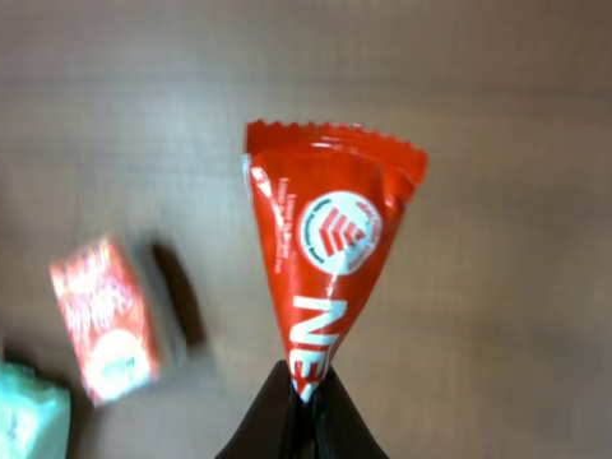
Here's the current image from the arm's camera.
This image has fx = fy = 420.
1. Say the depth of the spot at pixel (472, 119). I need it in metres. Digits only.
0.183
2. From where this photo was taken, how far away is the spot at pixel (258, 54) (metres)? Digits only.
0.213
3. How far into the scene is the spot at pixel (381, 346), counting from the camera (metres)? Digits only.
0.194
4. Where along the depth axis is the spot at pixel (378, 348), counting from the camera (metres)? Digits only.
0.195
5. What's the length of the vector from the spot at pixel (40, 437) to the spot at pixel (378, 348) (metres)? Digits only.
0.186
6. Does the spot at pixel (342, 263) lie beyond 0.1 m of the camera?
Nope.
